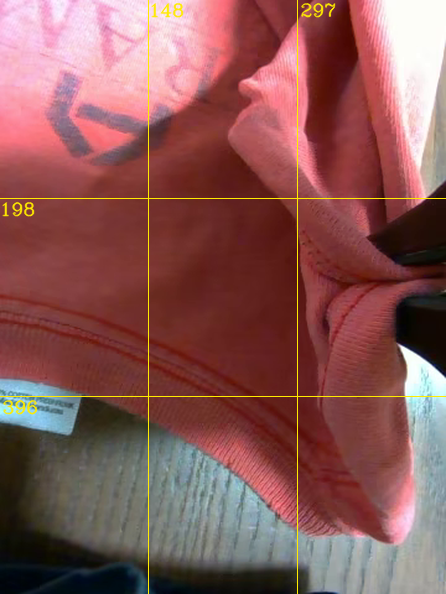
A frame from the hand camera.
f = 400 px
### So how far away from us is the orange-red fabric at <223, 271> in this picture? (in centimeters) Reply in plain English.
It's roughly 12.9 cm from the lens.

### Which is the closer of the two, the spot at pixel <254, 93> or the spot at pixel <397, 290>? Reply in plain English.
That's the spot at pixel <397, 290>.

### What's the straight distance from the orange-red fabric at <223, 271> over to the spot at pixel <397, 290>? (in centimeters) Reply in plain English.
I'd say 6.6 cm.

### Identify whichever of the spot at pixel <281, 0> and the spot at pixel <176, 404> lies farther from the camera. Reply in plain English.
The spot at pixel <281, 0>.

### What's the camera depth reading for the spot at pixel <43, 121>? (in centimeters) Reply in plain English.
About 12.0 cm.

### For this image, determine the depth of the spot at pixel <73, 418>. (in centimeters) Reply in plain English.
I'd estimate 11.2 cm.

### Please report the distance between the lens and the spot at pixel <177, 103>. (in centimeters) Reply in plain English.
Somewhere near 13.4 cm.

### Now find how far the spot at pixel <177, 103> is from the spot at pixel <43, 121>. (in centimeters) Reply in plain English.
4.3 cm

